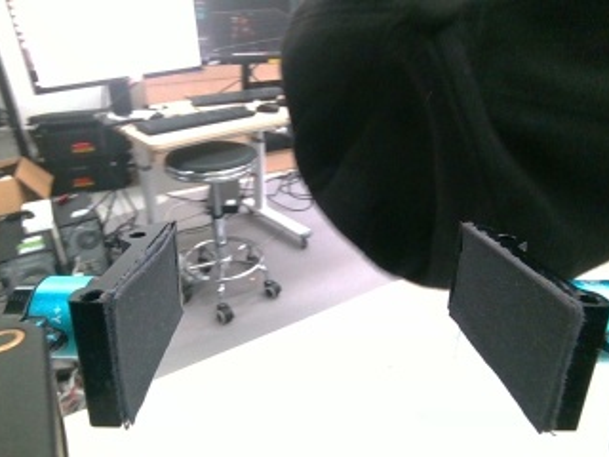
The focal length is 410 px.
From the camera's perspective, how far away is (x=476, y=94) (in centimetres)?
18.4

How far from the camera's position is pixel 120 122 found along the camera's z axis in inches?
57.16

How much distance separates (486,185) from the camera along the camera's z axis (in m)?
0.190

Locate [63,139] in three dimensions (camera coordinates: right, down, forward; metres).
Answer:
(-1.412, -0.519, 2.320)

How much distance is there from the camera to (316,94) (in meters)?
0.230

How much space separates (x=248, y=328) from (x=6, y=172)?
1.632 metres

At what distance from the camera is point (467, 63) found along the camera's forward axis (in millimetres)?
182

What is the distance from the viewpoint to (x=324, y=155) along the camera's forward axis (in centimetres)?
24.6

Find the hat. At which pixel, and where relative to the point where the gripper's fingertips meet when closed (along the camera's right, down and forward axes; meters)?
(490, 122), offset (0.080, -0.054, 0.074)

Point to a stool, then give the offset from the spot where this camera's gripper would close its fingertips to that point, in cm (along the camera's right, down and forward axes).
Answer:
[216,198], offset (-32.6, -11.5, 137.4)

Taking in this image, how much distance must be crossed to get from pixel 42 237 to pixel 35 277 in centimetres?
13.5

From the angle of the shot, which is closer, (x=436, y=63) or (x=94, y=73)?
(x=436, y=63)

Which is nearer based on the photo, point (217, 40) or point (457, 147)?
point (457, 147)

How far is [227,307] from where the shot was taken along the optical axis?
146.8cm

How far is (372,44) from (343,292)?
150.2 cm

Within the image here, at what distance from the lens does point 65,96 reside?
2.476m

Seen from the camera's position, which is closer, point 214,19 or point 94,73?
point 94,73

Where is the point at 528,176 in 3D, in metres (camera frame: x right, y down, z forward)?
(0.101, -0.024, 0.194)

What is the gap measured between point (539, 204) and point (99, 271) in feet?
5.379
